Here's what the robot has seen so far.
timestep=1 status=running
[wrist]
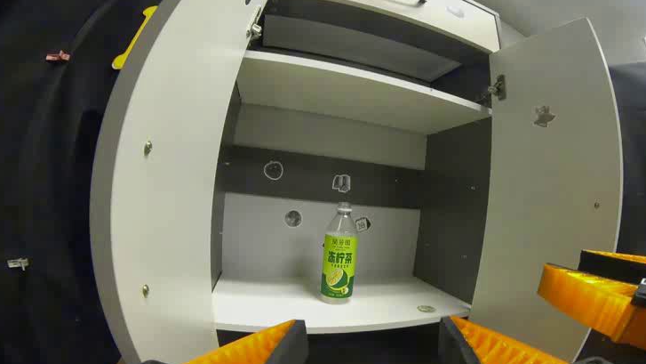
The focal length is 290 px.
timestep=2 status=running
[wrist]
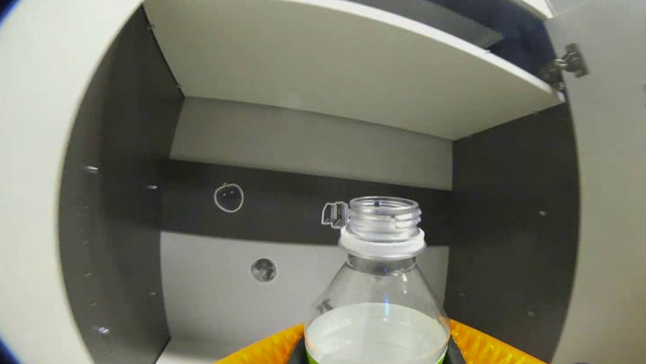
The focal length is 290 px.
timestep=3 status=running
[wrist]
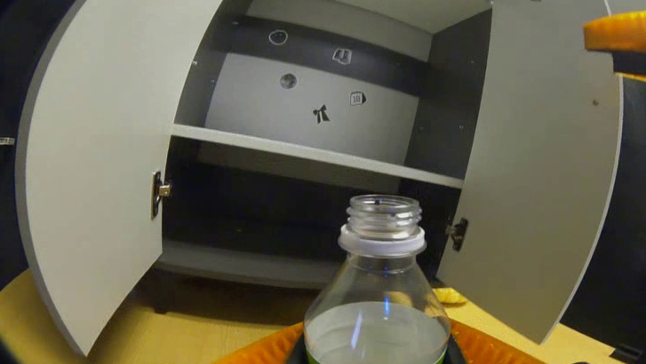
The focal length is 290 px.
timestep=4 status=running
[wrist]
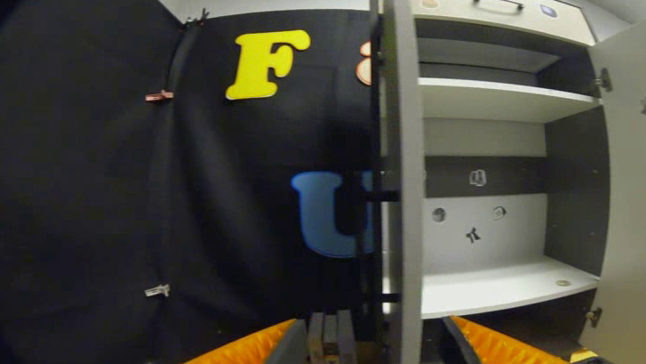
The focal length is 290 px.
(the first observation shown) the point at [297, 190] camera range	0.667 meters
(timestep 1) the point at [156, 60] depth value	0.152 meters
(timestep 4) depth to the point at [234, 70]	0.958 meters
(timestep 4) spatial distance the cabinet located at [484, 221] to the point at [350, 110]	0.623 meters
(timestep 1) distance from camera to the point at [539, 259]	0.327 meters
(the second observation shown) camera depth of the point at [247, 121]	0.439 meters
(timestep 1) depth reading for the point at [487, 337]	0.100 meters
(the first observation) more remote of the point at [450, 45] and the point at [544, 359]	the point at [450, 45]
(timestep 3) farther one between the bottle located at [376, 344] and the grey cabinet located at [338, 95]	the grey cabinet
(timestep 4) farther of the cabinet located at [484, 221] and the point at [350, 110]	the point at [350, 110]
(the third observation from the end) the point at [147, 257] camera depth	0.318 meters
